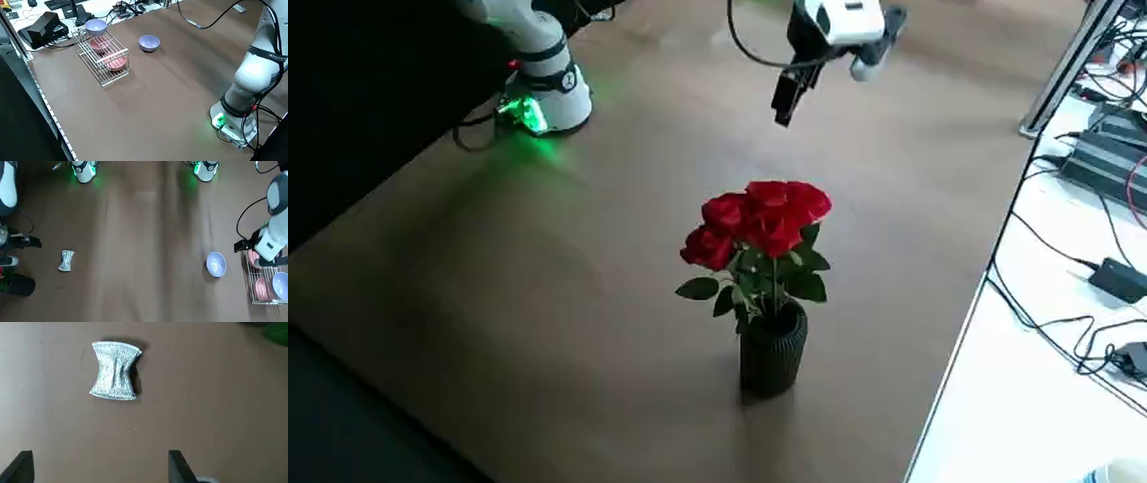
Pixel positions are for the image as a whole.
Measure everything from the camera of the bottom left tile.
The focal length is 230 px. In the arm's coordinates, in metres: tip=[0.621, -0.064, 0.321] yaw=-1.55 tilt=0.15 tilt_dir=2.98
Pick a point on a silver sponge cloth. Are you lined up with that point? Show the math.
Silver sponge cloth: at (115, 371)
Going straight down, the gripper lands at: (115, 361)
Gap right in the picture ≈ 0.000 m
Gap up in the picture ≈ -0.020 m
Picture right, in the arm's axes = (cos(yaw), sin(yaw)) = (cos(-1.55), sin(-1.55)) = (0.021, -1.000)
Picture up, in the arm's axes = (-sin(yaw), cos(yaw)) = (1.000, 0.021)
Move = gap right · picture right + gap up · picture up = 0.000 · (0.021, -1.000) + (-0.020) · (1.000, 0.021) = (-0.020, 0.000) m
New position = tip + move = (0.621, -0.064) + (-0.020, 0.000) = (0.601, -0.064) m
Length of the move = √((-0.020)² + 0.000²) = 0.02000 m
Lined up (within 0.02 m)? 0.02000 ≥ 0.02, so no
